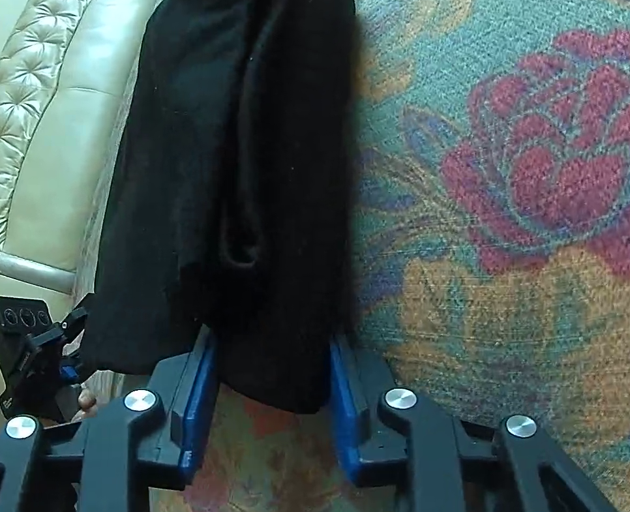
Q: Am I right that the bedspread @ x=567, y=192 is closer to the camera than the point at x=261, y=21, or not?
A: Yes
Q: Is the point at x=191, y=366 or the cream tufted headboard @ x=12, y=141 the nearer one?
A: Should be the point at x=191, y=366.
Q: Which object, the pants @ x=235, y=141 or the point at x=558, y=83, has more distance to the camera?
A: Farther: the pants @ x=235, y=141
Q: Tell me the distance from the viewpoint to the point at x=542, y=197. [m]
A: I'd estimate 0.073 metres.
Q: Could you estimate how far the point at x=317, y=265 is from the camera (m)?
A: 0.114 metres, roughly.
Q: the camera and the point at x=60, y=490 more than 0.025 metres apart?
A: Yes
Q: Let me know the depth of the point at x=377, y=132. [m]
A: The point at x=377, y=132 sits about 0.120 metres away.
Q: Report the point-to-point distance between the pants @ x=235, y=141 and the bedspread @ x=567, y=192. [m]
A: It comes to 0.091 metres.
